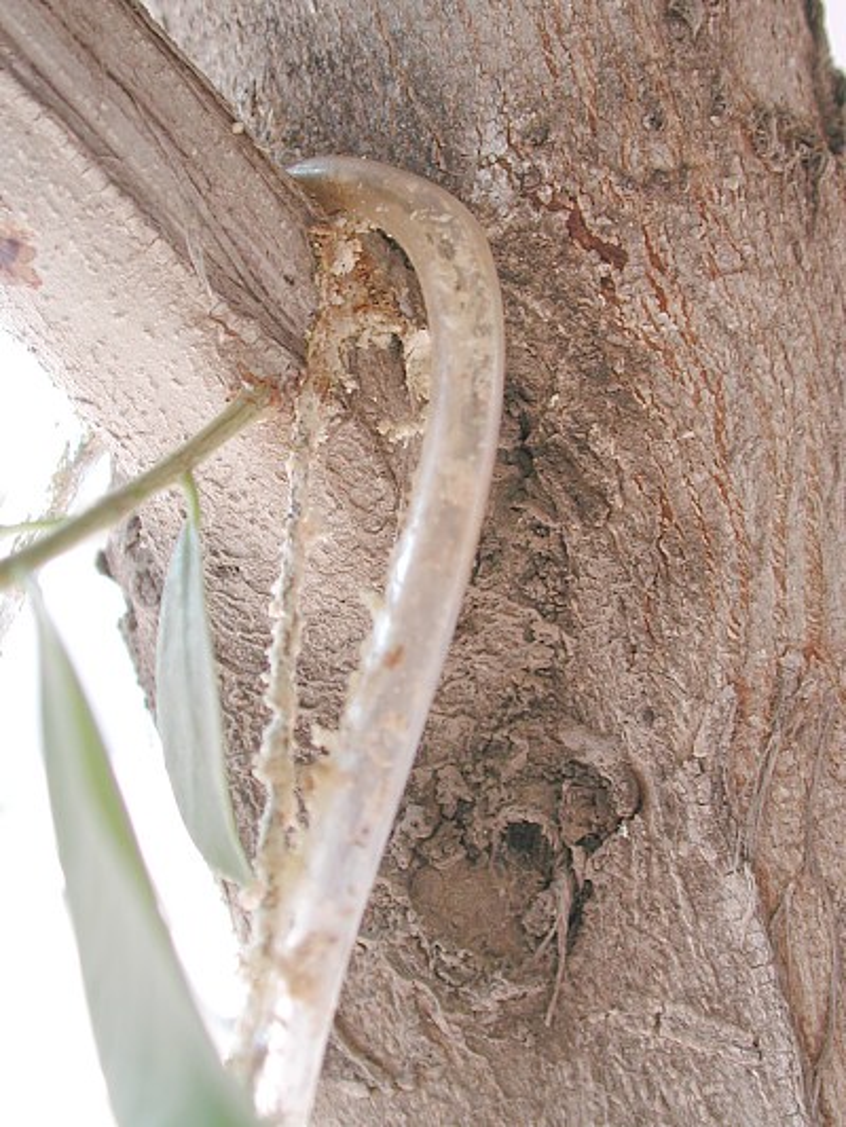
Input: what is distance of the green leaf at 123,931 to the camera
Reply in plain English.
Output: It's about 26.7 cm away.
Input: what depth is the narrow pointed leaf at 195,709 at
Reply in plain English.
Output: About 34.4 cm.
